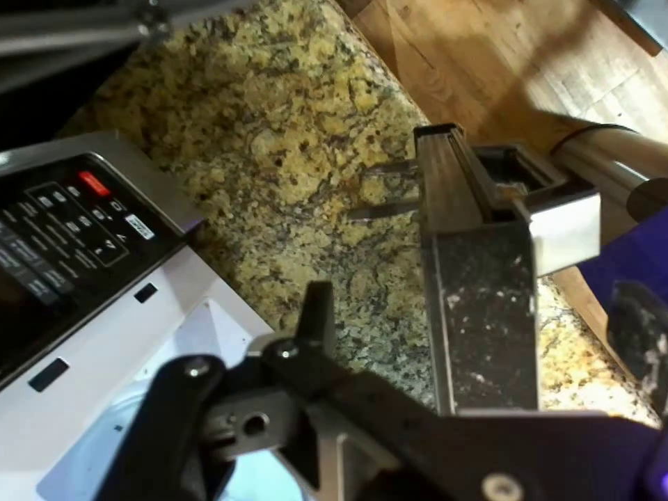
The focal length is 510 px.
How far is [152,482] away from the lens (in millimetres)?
80

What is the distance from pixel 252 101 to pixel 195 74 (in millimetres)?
50

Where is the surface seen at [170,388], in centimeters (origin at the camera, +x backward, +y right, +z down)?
(-10.3, -3.2, 2.7)

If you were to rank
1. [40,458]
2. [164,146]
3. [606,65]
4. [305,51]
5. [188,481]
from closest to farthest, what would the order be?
1. [188,481]
2. [40,458]
3. [305,51]
4. [164,146]
5. [606,65]

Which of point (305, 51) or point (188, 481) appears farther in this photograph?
point (305, 51)

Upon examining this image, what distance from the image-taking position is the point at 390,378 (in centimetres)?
49.6

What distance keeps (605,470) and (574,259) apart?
0.120 metres

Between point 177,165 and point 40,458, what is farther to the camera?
point 177,165

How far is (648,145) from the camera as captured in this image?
0.952 metres

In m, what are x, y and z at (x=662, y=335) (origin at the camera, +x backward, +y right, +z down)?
(-0.124, 0.084, 0.022)

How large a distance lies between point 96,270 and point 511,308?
243mm

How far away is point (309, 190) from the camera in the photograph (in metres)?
0.442

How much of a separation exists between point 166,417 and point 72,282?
0.226 metres

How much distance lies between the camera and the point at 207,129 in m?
0.437

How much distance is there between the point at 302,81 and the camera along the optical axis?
0.413 meters

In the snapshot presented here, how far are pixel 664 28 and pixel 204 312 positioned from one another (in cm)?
110.8

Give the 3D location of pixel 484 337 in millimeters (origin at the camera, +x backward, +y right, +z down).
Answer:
(-173, 52, 30)

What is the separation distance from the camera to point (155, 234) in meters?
0.373

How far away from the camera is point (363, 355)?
492 mm

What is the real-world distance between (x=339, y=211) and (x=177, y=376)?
34.7cm

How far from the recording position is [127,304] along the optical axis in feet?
1.147

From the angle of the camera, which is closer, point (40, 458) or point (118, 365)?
point (40, 458)

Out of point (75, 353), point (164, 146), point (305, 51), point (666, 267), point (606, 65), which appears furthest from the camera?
point (606, 65)
